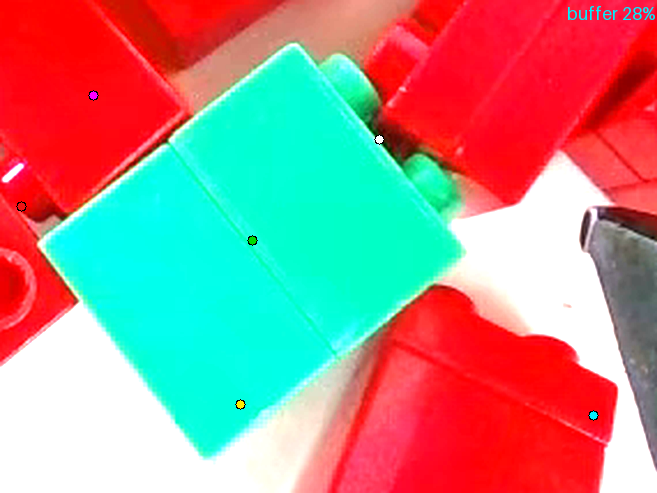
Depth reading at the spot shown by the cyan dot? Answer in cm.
11.4

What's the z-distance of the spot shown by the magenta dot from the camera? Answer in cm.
10.2

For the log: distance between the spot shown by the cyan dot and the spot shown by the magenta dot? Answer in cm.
7.0

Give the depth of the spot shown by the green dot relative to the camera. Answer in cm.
10.1

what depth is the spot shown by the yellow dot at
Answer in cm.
10.0

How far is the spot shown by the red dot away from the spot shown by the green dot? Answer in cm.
2.8

